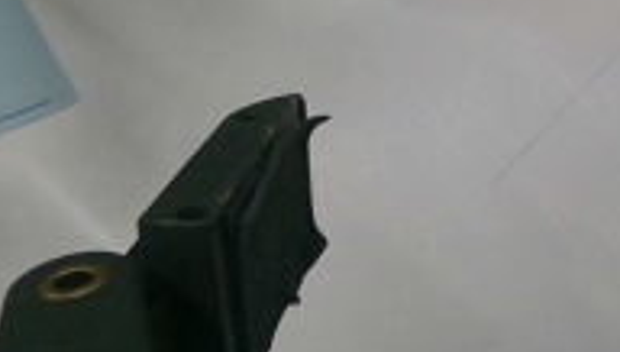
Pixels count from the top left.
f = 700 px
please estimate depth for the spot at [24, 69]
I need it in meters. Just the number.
0.197

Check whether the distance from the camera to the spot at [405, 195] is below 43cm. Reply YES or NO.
YES.

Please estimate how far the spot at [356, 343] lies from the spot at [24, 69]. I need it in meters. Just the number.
0.112

